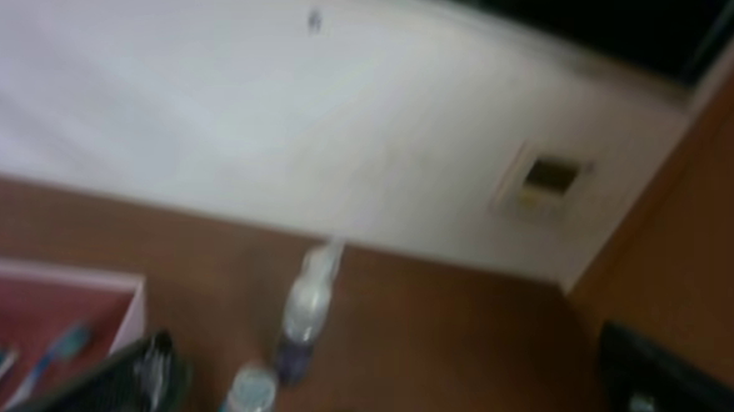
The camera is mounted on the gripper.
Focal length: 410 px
Work out how far the spot at 430,286 is from the camera's viewpoint. In m, please. Answer: 0.663
Report the depth value at the spray bottle. In m, please. Answer: 0.403
